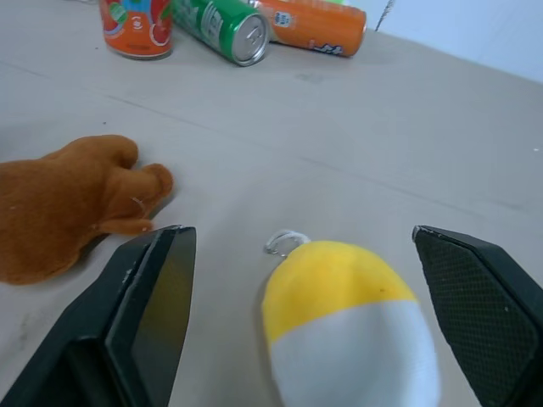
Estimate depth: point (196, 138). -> 26.8 centimeters.
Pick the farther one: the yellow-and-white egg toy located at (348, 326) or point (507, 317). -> The yellow-and-white egg toy located at (348, 326).
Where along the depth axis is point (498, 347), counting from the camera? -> 6.6 centimeters.
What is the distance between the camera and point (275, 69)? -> 38.0 centimeters.
